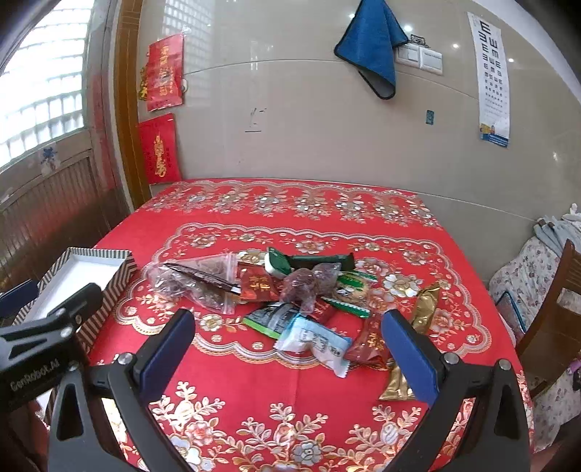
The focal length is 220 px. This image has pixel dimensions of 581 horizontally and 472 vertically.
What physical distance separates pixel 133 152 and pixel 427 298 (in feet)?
3.151

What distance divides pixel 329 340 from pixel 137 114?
0.934 meters

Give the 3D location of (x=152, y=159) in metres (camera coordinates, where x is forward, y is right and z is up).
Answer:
(0.698, -0.520, 0.326)

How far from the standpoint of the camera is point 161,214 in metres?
0.508

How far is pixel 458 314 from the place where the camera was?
0.839 ft

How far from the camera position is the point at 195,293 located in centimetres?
27.6

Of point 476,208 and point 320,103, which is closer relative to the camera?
point 320,103

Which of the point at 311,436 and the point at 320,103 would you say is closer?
the point at 311,436

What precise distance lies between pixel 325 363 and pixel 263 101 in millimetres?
676

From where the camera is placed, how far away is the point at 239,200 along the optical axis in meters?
0.563

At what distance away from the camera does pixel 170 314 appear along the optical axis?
0.267 m

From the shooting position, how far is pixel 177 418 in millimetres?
155

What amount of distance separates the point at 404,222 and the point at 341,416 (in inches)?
17.47

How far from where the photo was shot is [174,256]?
1.210 ft

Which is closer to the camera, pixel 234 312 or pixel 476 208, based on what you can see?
pixel 234 312

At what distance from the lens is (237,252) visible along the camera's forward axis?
0.385 m

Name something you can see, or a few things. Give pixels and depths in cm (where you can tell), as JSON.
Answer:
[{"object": "gold packet", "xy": [425, 309], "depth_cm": 24.3}, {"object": "blue towel", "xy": [374, 47]}, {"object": "table", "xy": [290, 207], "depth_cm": 53.1}, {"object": "clear zip bag", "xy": [194, 283]}, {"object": "red packet", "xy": [256, 285], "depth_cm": 28.5}, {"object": "wooden chair", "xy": [559, 305]}]

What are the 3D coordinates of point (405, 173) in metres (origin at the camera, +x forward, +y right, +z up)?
(0.637, 0.384, 0.236)
